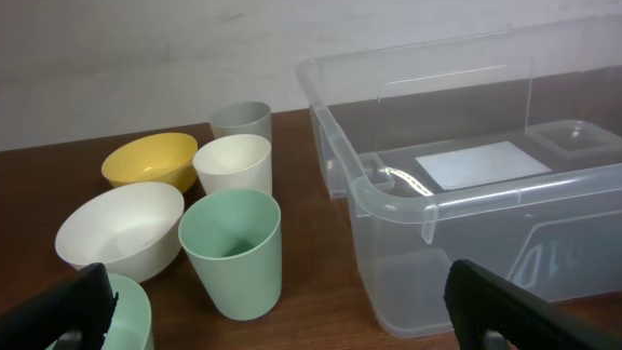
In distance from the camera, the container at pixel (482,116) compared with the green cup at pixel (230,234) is farther.
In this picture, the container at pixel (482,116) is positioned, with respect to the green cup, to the right.
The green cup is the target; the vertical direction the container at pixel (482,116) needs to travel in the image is down.
